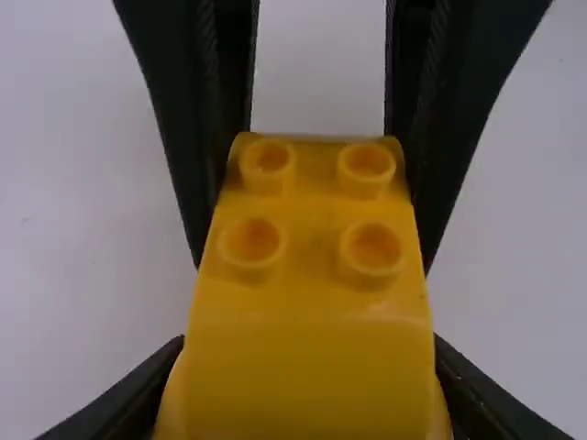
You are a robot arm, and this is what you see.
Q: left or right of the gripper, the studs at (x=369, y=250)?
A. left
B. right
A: B
